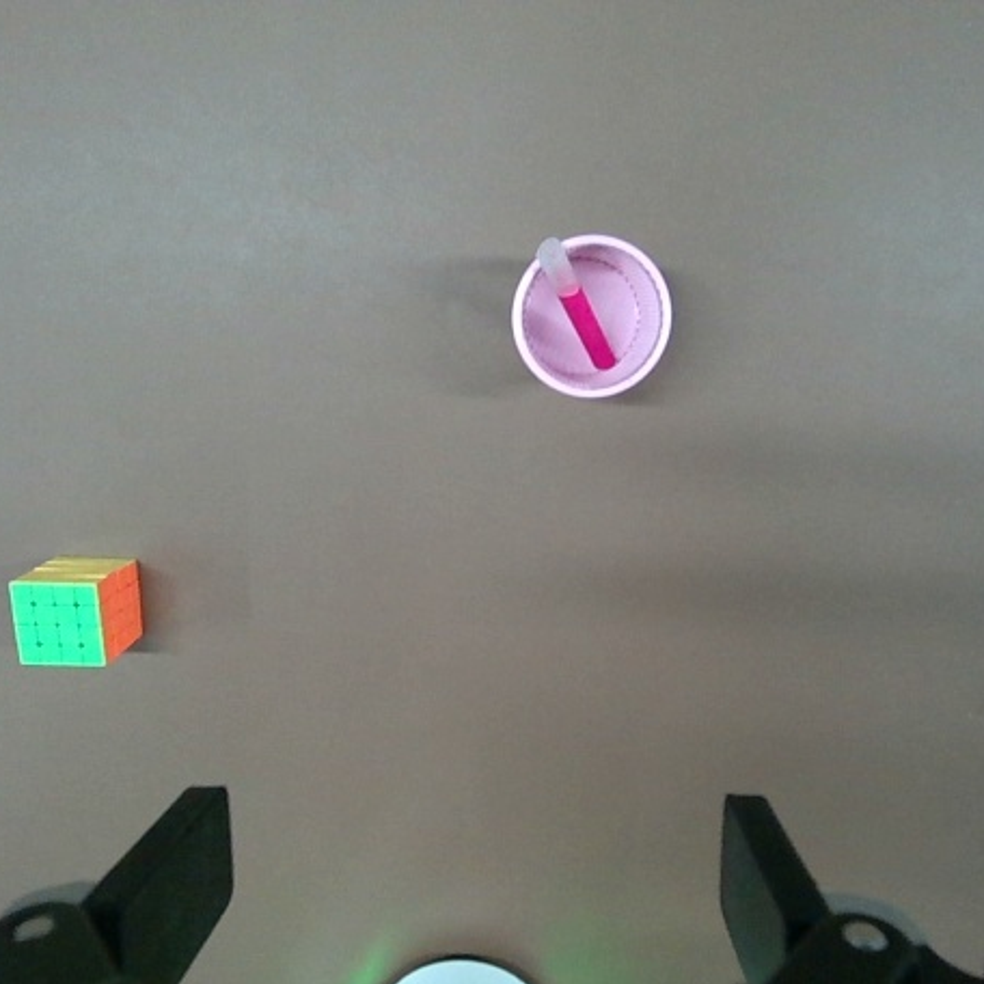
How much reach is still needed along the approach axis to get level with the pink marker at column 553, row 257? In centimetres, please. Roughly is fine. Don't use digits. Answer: thirty centimetres
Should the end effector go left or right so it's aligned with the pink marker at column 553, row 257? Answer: right
